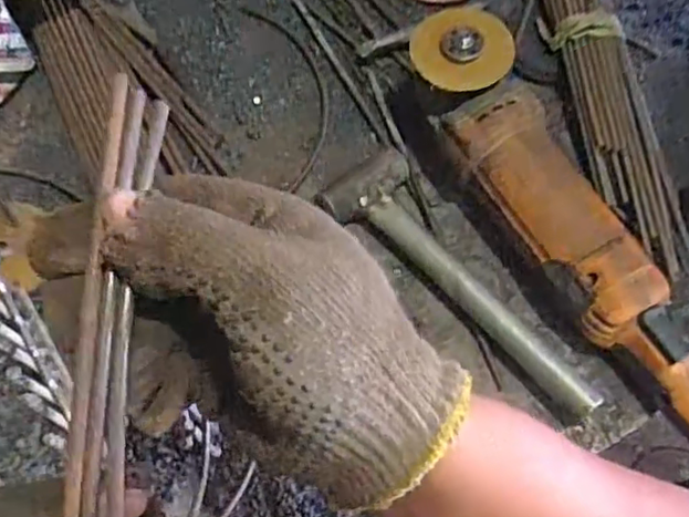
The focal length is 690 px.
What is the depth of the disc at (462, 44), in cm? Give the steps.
Edge pixels: (409, 49), (515, 49)
Physical span parallel to the image plane ≈ 7.3 cm
Span in pixels = 515 − 409 = 106 px
Depth = focal length × physical span / span in pixels = 690 × 7.3 / 106 = 47.5 cm
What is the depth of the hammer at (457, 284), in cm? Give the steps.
Edge pixels: (337, 177), (602, 402)
Physical span parallel to the image plane ≈ 24.6 cm
Span in pixels = √((602 − 337)² + (402 − 177)²) = 348 px
Depth = focal length × physical span / span in pixels = 690 × 24.6 / 348 = 48.8 cm
